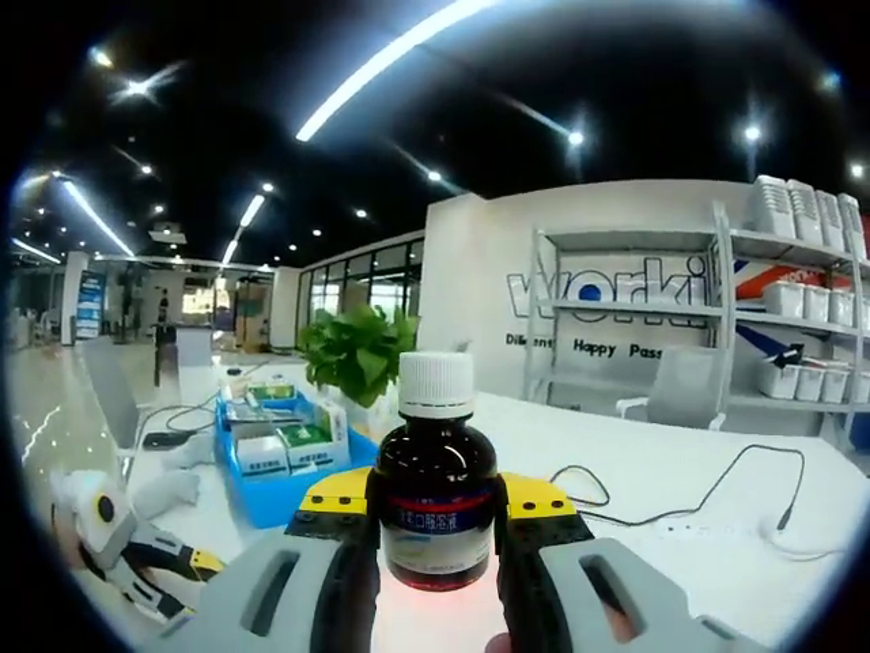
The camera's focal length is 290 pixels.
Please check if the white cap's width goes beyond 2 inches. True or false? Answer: false
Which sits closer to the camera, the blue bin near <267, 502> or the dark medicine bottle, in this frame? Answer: The dark medicine bottle.
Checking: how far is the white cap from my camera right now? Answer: About 3.7 inches from the camera.
